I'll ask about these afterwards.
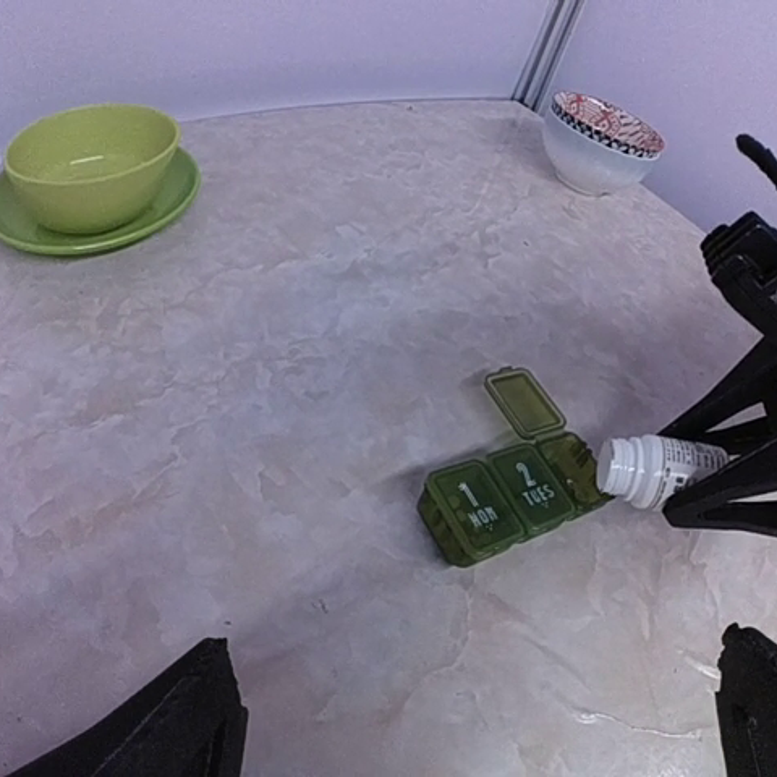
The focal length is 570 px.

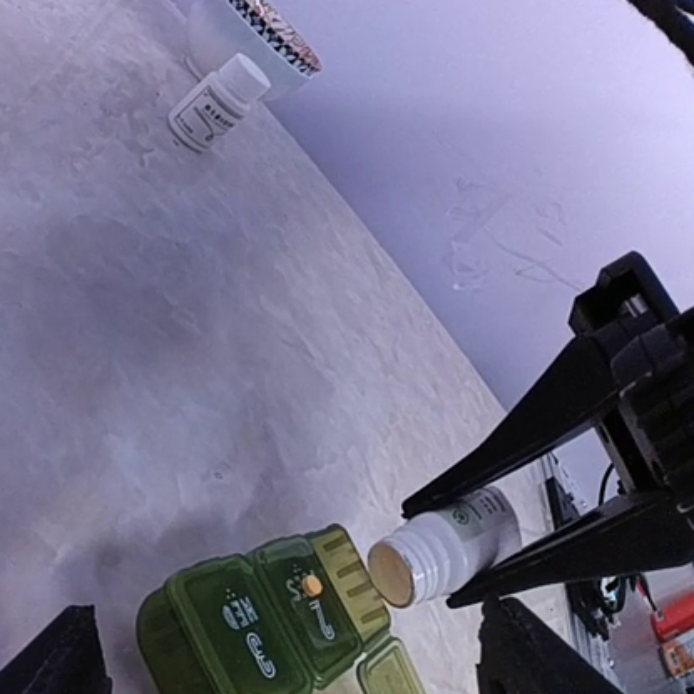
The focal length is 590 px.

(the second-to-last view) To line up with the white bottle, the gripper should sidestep right.
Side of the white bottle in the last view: left.
